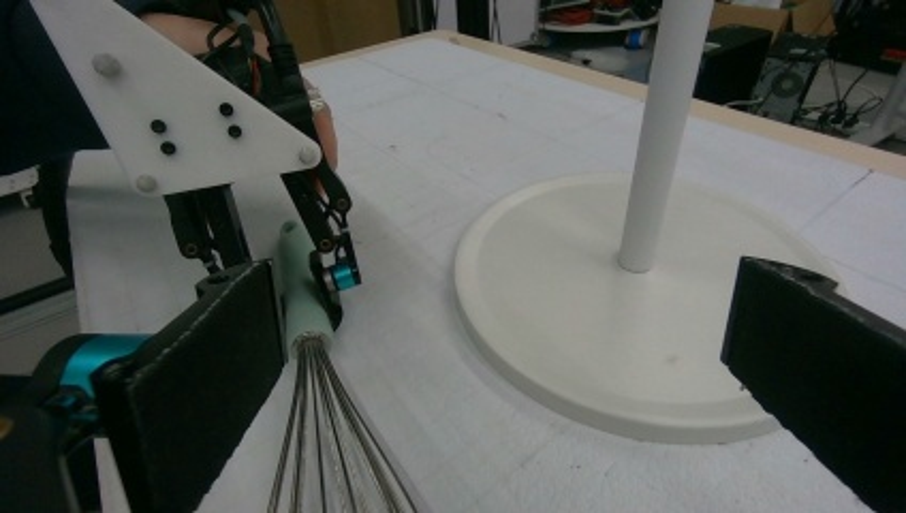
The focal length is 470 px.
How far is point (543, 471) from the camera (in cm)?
18.6
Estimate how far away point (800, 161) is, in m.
0.357
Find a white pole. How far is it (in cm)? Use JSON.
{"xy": [639, 210], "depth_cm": 23.8}
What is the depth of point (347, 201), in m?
0.227
